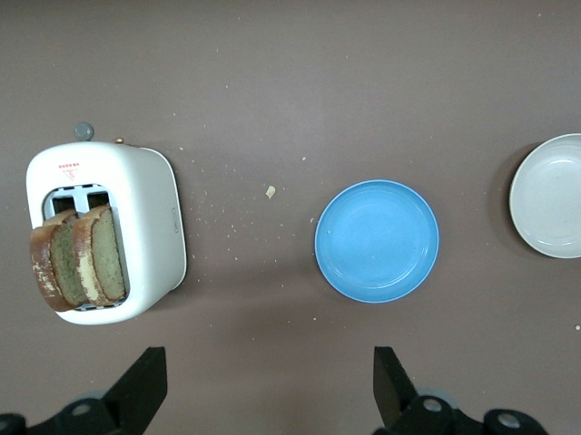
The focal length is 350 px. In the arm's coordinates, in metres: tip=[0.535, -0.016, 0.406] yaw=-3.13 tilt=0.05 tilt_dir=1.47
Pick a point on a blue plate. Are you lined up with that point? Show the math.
Blue plate: at (376, 236)
Spot straight below the gripper: (288, 224)
Gap right in the image ≈ 0.142 m
Gap up in the image ≈ -0.021 m
Image right, in the arm's axes = (cos(yaw), sin(yaw)) = (cos(-3.13), sin(-3.13)) = (-1.000, -0.012)
Image up, in the arm's axes = (-sin(yaw), cos(yaw)) = (0.012, -1.000)
Move = gap right × image right + gap up × image up = 0.142 × (-1.000, -0.012) + (-0.021) × (0.012, -1.000) = (-0.142, 0.019) m
Goal = tip + move = (0.535, -0.016) + (-0.142, 0.019) = (0.393, 0.003) m
Length of the move = √((-0.142)² + 0.019²) = 0.143 m
Lined up (within 0.02 m)? 0.143 ≥ 0.02, so no
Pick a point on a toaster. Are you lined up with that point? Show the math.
Toaster: at (82, 176)
Spot straight below the gripper: (288, 224)
Gap right in the image ≈ -0.234 m
Gap up in the image ≈ 0.086 m
Image right, in the arm's axes = (cos(yaw), sin(yaw)) = (cos(-3.13), sin(-3.13)) = (-1.000, -0.012)
Image up, in the arm's axes = (-sin(yaw), cos(yaw)) = (0.012, -1.000)
Move = gap right × image right + gap up × image up = -0.234 × (-1.000, -0.012) + 0.086 × (0.012, -1.000) = (0.235, -0.083) m
Goal = tip + move = (0.535, -0.016) + (0.235, -0.083) = (0.770, -0.099) m
Length of the move = √(0.235² + (-0.083)²) = 0.249 m
Lined up (within 0.02 m)? 0.249 ≥ 0.02, so no
